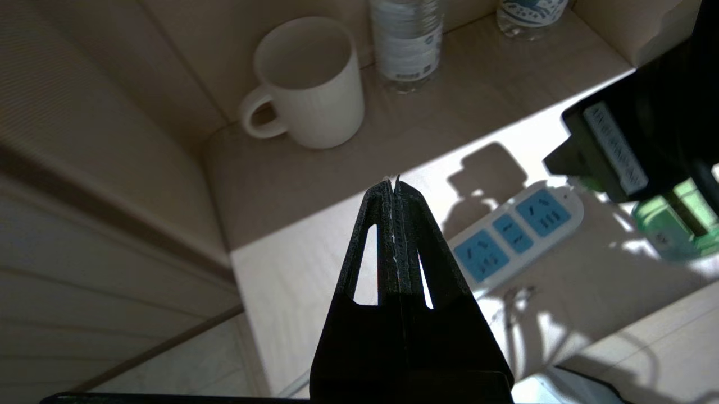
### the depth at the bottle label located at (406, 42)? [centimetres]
About 39.4 cm.

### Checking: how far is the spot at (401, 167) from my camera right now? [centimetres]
Around 43.3 cm.

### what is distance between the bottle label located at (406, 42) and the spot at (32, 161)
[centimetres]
That's roughly 33.1 cm.

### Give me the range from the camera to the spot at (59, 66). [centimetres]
Close to 27.9 cm.

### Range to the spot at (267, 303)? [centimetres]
Somewhere near 37.7 cm.

